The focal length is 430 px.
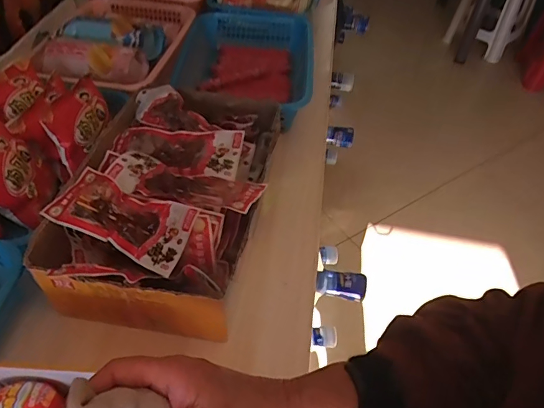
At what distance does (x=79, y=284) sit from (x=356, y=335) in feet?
3.300

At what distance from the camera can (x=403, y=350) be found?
331 millimetres

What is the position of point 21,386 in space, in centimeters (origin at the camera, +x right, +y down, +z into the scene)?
(-23.7, 17.3, 40.6)

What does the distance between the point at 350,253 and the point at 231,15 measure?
3.064 ft

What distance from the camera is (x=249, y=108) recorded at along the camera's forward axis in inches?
27.29

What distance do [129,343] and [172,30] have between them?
2.181 feet

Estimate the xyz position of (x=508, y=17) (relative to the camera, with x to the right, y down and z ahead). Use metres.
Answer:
(0.944, -0.745, 1.716)

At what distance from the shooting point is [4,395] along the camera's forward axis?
39.7cm

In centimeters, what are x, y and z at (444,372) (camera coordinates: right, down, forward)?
(12.4, 12.1, 30.7)

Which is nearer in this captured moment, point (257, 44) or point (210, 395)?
point (210, 395)

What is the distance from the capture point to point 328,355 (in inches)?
50.53

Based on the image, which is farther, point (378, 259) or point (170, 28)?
point (378, 259)

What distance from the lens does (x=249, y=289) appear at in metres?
0.573

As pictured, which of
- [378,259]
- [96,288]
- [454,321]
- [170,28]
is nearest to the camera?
[454,321]

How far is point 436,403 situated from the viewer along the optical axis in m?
0.304

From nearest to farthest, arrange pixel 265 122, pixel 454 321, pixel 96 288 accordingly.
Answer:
pixel 454 321, pixel 96 288, pixel 265 122

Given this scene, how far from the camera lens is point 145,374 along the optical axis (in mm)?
293

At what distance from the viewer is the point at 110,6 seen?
3.163ft

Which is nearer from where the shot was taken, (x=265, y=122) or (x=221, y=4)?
(x=265, y=122)

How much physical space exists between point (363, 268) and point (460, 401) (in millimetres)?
1514

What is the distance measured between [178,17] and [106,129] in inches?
16.88

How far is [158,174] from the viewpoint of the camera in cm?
57.5

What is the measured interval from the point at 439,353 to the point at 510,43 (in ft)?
7.218
